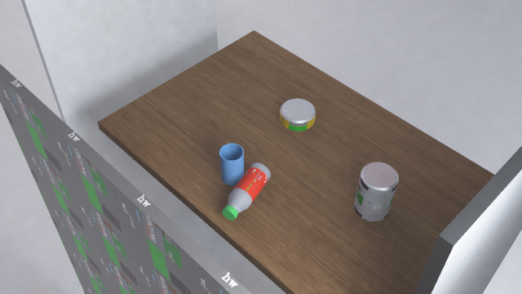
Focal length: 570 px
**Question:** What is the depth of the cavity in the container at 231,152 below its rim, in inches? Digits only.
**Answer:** 3

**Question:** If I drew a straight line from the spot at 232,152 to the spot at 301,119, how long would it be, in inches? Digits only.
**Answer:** 8

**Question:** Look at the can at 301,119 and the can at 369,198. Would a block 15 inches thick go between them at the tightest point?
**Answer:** no

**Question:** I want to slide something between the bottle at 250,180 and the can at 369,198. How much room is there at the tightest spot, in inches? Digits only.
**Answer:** 7

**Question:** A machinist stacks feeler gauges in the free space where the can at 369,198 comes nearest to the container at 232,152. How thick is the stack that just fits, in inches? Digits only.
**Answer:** 10

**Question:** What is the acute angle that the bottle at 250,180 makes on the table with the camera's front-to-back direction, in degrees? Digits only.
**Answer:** 29

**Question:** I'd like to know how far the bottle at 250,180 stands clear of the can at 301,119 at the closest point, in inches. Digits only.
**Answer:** 6

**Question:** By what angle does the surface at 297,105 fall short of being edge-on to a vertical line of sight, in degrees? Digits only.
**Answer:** 90

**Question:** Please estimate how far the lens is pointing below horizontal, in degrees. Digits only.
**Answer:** 47

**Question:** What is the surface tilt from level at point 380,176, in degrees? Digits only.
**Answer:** 0

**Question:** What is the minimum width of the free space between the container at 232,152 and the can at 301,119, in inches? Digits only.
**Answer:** 7

